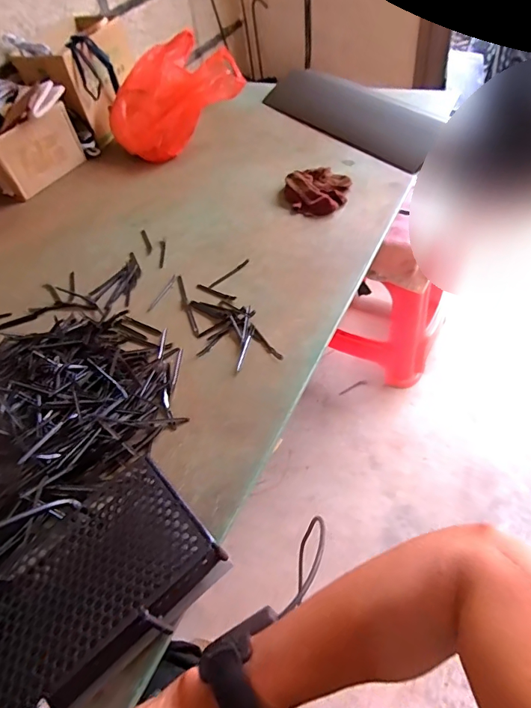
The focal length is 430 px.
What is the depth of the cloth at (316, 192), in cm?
93.7
